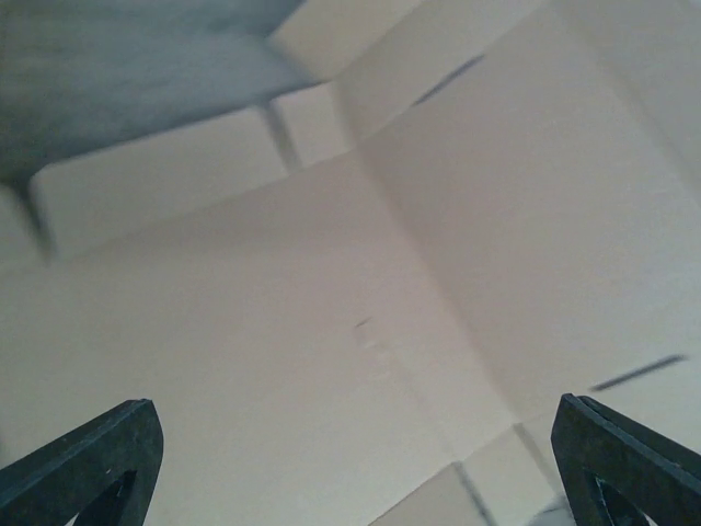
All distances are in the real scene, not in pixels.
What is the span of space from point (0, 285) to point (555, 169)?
38.0 cm

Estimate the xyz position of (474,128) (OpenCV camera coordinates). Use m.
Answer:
(0.094, -0.108, 0.334)

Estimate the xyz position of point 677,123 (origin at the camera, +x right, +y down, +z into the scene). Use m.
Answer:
(0.207, -0.092, 0.271)

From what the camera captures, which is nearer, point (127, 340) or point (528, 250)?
point (127, 340)

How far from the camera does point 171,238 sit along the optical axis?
305 millimetres

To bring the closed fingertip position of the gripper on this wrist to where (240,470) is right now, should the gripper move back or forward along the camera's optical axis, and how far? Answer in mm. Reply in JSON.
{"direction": "forward", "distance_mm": 177}

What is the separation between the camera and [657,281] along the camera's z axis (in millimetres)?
282

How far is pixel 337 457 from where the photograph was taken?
0.29 m

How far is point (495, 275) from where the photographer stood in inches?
13.12

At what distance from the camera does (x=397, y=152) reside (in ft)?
1.25

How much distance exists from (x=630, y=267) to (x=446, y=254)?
0.437ft

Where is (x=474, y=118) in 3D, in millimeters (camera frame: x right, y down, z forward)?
(94, -116, 334)

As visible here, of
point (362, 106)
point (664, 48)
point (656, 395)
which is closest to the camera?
point (664, 48)

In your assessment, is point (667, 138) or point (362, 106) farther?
point (362, 106)

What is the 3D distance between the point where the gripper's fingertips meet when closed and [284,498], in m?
0.22

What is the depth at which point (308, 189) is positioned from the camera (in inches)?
13.61

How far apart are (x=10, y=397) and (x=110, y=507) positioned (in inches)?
9.26

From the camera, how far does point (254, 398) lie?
0.945 feet

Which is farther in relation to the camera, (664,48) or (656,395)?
(656,395)

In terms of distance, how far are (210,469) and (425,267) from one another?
213 mm

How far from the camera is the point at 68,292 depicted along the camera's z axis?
0.28m

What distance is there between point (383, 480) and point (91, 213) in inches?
10.79

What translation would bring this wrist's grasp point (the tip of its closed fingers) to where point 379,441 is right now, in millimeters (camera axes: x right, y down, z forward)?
(17, 88, 207)

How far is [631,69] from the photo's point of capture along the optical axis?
276 millimetres

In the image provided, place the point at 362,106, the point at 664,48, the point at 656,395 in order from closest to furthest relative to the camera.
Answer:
the point at 664,48
the point at 656,395
the point at 362,106

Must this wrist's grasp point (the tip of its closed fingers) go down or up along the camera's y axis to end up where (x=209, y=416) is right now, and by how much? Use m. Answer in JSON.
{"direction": "down", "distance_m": 0.063}
